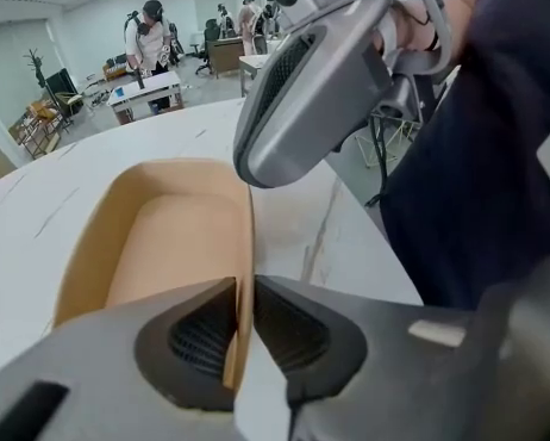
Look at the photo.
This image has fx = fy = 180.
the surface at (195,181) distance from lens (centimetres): 12.1
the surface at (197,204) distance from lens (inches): 5.0
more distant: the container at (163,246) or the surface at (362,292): surface at (362,292)
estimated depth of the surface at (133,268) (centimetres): 10.8
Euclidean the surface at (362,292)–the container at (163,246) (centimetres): 16.3
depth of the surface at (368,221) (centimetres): 18.5
